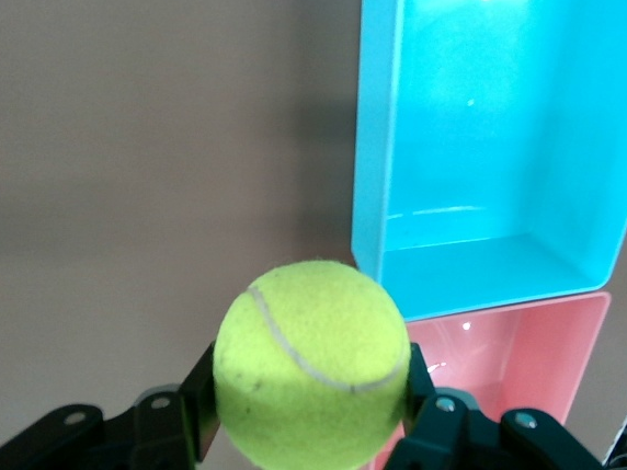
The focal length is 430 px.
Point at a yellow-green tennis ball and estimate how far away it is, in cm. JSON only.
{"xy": [312, 352], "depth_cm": 11.9}
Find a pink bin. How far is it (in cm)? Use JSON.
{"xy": [520, 355], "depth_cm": 54.5}
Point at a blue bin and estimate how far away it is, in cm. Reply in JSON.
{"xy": [522, 64], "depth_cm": 39.7}
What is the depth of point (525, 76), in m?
0.403
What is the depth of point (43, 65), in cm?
29.0
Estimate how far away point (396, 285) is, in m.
0.385
